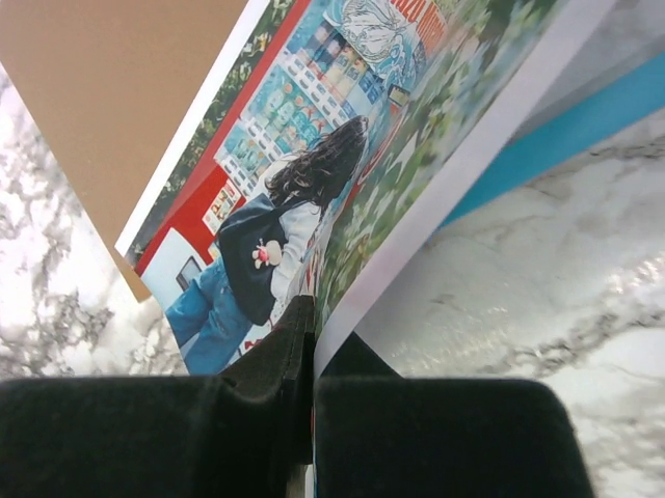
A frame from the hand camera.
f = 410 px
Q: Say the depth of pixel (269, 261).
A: Approx. 290mm.
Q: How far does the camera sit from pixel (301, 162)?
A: Approx. 265mm.
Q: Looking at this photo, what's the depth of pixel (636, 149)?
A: Approx. 192mm.
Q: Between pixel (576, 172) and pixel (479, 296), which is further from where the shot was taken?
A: Pixel (479, 296).
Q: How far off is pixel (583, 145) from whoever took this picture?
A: Approx. 186mm.
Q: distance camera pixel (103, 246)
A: Approx. 387mm.
